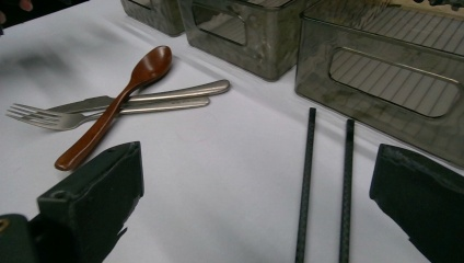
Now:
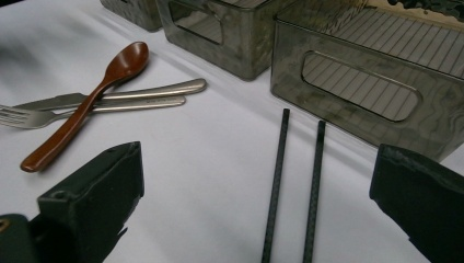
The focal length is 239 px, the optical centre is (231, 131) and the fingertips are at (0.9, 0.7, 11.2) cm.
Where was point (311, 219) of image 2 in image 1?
[345, 219]
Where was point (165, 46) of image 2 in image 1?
[187, 50]
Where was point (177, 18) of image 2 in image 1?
[200, 22]
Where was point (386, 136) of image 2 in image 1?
[421, 133]
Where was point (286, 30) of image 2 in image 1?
[313, 27]
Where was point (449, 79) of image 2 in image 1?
out of view
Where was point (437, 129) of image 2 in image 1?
out of view
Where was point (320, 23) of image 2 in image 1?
[344, 21]
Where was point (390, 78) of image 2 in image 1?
[424, 70]
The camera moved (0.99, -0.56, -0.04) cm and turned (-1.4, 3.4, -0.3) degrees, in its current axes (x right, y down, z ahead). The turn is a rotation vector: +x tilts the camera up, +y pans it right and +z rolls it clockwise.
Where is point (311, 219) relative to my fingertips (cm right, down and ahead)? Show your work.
In image 1: (345, 219)
Lens distortion: small
Corrected for the turn = (345, 219) rotated by (1.4, -3.4, 0.3) degrees = (327, 211)
Parallax in x = 327 - 311 = 16 px
Pixels from centre = 327 - 231 = 96 px
Depth = (focal length × move right - pixels from centre × move ahead) / parallax = (239 × 0.99 - 96 × (-0.04)) / 16 = (236.61 - (-3.84)) / 16 = 240.45 / 16 = 15.0 cm
Right of the camera = (x - centre x) × depth / focal length = (311 - 231) × 15.0 / 239 = 5.0 cm
Down from the camera = (y - centre y) × depth / focal length = (219 - 131) × 15.0 / 239 = 5.5 cm
From the fingertips = (right, down, depth) - fingertips = (5.0, 5.5, 15.0) - (0.9, 0.7, 11.2) = (4.1, 4.8, 3.8) cm
Would closing now pinch that exact spot? no
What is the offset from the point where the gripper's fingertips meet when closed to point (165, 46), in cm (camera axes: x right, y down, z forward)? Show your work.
In image 1: (187, 50)
Lens distortion: small
Corrected for the turn = (187, 50) rotated by (1.4, -3.4, 0.3) degrees = (172, 42)
Parallax in x = 172 - 165 = 7 px, too small to triangulate
Depth ≈ 31.2 cm
Right of the camera = (x - centre x) × depth / focal length = (165 - 231) × 31.2 / 239 = -8.6 cm
Down from the camera = (y - centre y) × depth / focal length = (46 - 131) × 31.2 / 239 = -11.1 cm
From the fingertips = (right, down, depth) - fingertips = (-8.6, -11.1, 31.2) - (0.9, 0.7, 11.2) = (-9.5, -11.8, 20.0) cm
Would closing now pinch that exact spot? no
